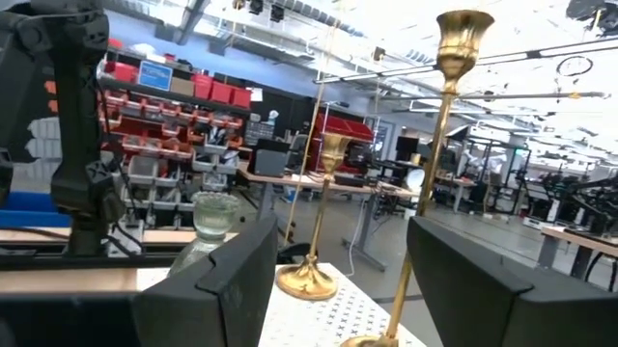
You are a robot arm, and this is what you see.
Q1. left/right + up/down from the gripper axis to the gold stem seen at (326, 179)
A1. Right: 0.005 m and down: 0.059 m

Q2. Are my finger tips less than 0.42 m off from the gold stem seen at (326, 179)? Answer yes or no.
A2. Yes

